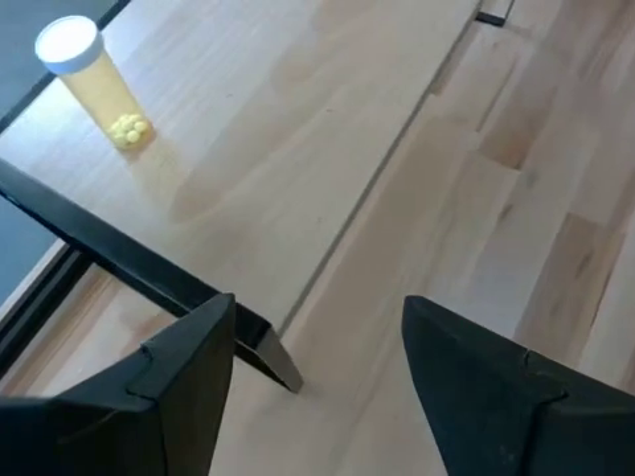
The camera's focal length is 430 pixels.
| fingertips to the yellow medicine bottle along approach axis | 3.6 inches |
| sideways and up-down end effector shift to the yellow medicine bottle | Left by 3.9 inches, then up by 2.7 inches |
